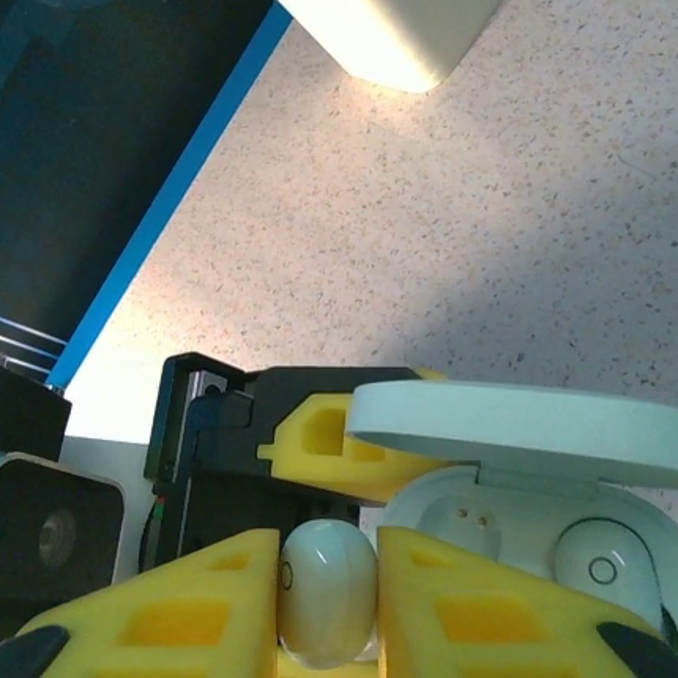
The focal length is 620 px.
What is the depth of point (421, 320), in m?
0.378
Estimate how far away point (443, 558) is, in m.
0.079
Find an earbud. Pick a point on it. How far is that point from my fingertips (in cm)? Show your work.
Where the fingertips would meet: pixel (328, 560), depth ~ 9.3 cm
Earbud: pixel (328, 560), depth ~ 8.7 cm
Forward = object depth - fingertip depth = 8.7 - 9.3 = -0.6 cm
Right of the fingertips ~ 0.0 cm
Down from the fingertips ~ -0.2 cm
Straight-line distance = sqrt(forward**2 + right**2 + down**2) = sqrt((-0.6)**2 + 0.0**2 + (-0.2)**2) = 0.6 cm
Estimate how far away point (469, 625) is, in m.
0.071
